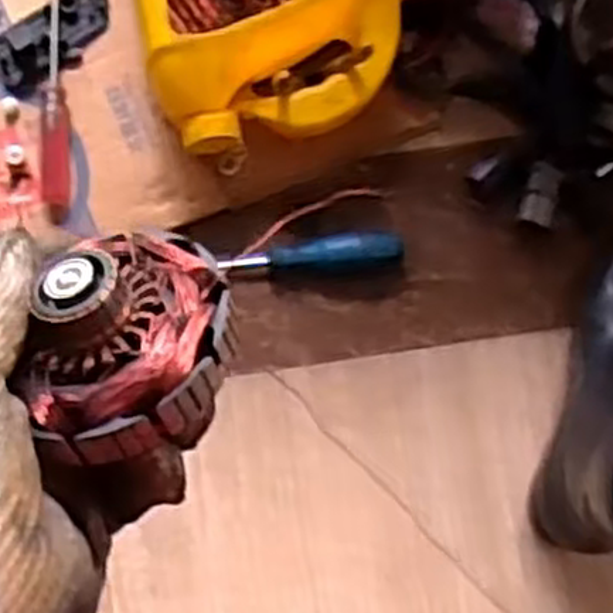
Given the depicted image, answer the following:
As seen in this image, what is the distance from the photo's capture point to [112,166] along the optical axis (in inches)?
30.85

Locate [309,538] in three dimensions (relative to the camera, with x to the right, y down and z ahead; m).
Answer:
(0.002, 0.168, 0.747)

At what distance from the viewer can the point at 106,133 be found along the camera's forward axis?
79.0cm

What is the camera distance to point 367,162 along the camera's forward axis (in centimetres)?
80.8

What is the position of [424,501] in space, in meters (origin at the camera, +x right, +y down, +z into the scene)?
(0.085, 0.143, 0.762)

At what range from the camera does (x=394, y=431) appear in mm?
769

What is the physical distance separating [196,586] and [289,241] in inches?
10.37

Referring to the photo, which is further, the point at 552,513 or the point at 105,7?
the point at 105,7

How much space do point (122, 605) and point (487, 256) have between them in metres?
0.374

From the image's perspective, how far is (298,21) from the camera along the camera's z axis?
0.735 meters

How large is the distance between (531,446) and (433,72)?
0.289 meters

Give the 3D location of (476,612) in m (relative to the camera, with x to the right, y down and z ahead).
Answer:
(0.121, 0.219, 0.744)

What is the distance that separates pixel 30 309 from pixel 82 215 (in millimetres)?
497

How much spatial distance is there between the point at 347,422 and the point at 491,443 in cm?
10.6

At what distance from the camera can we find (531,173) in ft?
2.668

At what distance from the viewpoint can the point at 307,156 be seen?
79.8cm

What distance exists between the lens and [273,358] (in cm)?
77.7

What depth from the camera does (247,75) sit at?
0.730 m

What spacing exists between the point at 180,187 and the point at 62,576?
0.535 meters

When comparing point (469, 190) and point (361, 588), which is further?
point (469, 190)

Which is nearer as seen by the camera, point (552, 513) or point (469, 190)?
point (552, 513)
